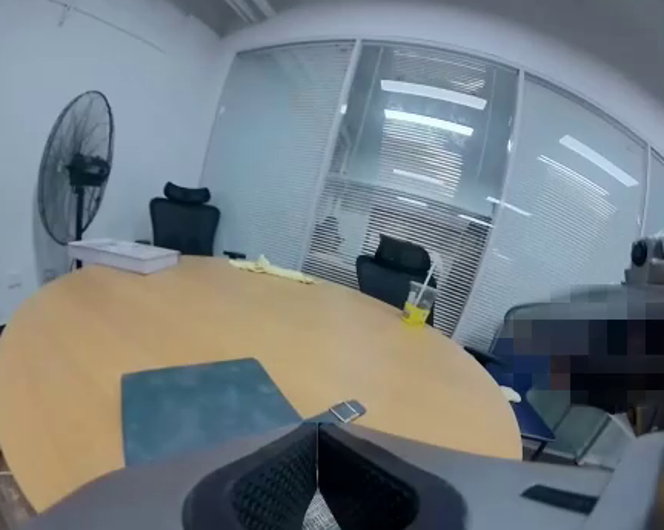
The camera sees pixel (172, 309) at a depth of 0.3 meters.
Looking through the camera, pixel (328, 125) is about 1.5 meters away.
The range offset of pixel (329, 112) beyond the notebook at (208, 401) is 1.3 meters.
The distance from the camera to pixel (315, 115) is 1.5 meters.
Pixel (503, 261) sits 1.2 meters from the camera.
